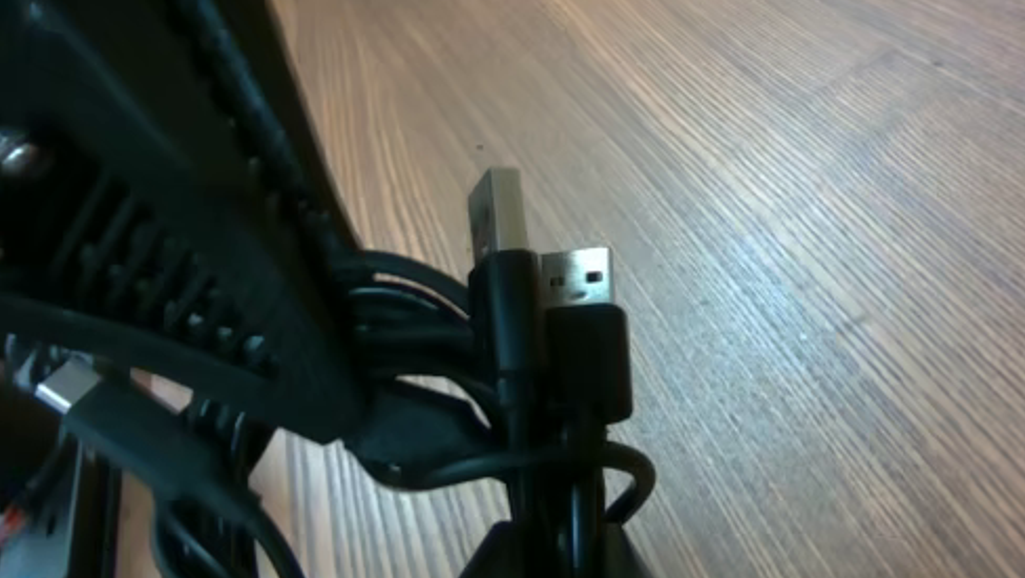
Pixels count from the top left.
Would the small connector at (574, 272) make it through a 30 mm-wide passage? yes
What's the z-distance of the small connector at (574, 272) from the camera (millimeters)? 108 mm
